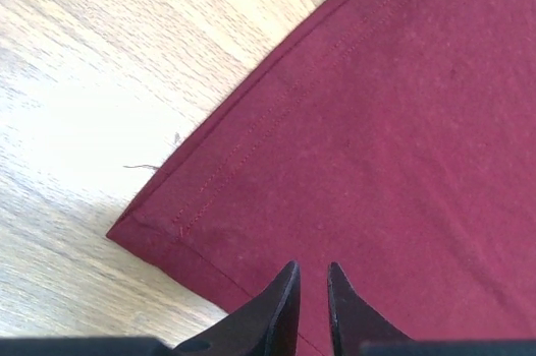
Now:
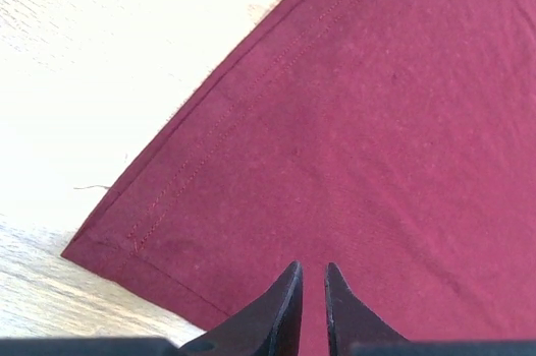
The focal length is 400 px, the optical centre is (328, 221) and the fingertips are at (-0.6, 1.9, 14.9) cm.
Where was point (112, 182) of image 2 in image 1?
[161, 162]
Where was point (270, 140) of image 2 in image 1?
[323, 130]
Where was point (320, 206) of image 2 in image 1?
[369, 203]
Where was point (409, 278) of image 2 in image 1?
[453, 284]
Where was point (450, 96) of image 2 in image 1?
[509, 95]
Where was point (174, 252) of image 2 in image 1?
[219, 241]
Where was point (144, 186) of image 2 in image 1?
[193, 169]
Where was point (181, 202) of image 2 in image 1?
[230, 189]
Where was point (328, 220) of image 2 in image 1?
[376, 217]
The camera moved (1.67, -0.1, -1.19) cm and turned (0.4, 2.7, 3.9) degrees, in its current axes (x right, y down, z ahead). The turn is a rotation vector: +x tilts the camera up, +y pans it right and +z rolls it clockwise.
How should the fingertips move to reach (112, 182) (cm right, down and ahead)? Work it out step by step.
Match in image 1: (161, 162)
Lens distortion: small
With the camera's turn undone = (161, 162) rotated by (-0.4, -2.7, -3.9) degrees = (135, 176)
Shift in x = 135 - 112 = 23 px
Pixels from centre = 135 - 328 = -193 px
Depth = (focal length · move right - pixels from centre · move ahead) / shift = (400 · 1.67 - (-193) · (-1.19)) / 23 = (668 - 229.67) / 23 = 438.33 / 23 = 19.1 cm
Right of the camera = (x - centre x) · depth / focal length = (112 - 328) · 19.1 / 400 = -10.3 cm
Down from the camera = (y - centre y) · depth / focal length = (182 - 221) · 19.1 / 400 = -1.9 cm
From the fingertips = (right, down, depth) - fingertips = (-10.3, -1.9, 19.1) - (-0.6, 1.9, 14.9) = (-9.7, -3.8, 4.2) cm
Would closing now pinch that exact spot? no
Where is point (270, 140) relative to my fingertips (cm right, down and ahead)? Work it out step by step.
Match in image 1: (323, 130)
Lens distortion: small
With the camera's turn undone = (323, 130) rotated by (-0.4, -2.7, -3.9) degrees = (298, 134)
Shift in x = 298 - 270 = 28 px
Pixels from centre = 298 - 328 = -30 px
Depth = (focal length · move right - pixels from centre · move ahead) / shift = (400 · 1.67 - (-30) · (-1.19)) / 28 = (668 - 35.7) / 28 = 632.3 / 28 = 22.6 cm
Right of the camera = (x - centre x) · depth / focal length = (270 - 328) · 22.6 / 400 = -3.3 cm
Down from the camera = (y - centre y) · depth / focal length = (140 - 221) · 22.6 / 400 = -4.6 cm
From the fingertips = (right, down, depth) - fingertips = (-3.3, -4.6, 22.6) - (-0.6, 1.9, 14.9) = (-2.7, -6.5, 7.7) cm
Would closing now pinch that exact spot? no
